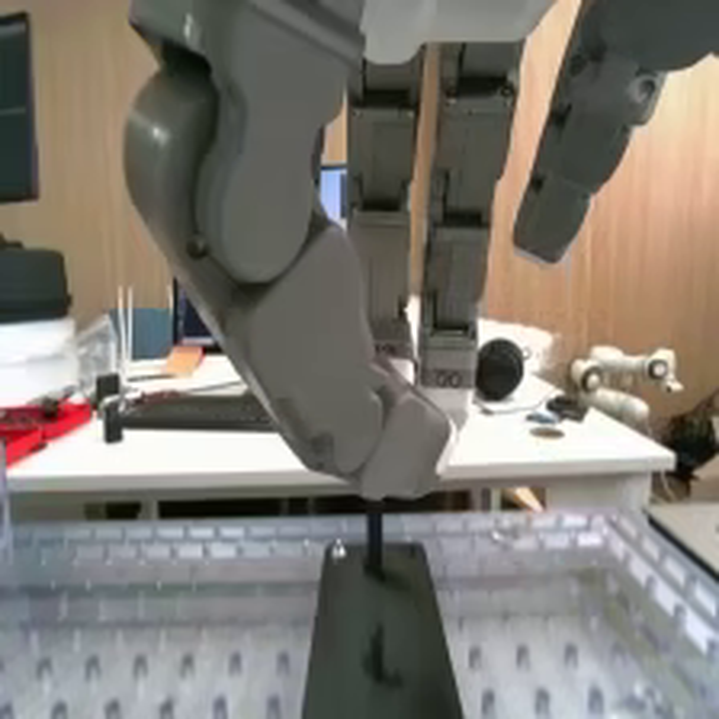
Looking at point (255, 528) and point (117, 142), what sits nearer the lens is point (255, 528).
Looking at point (248, 470) and point (656, 329), the one further back is point (656, 329).
The picture puts point (672, 428) at a depth of 9 feet.
Checking point (611, 377) against point (531, 434), the farther from the camera turns out to be point (611, 377).
The distance separating point (531, 434) and point (611, 377) is roughly 7 feet.
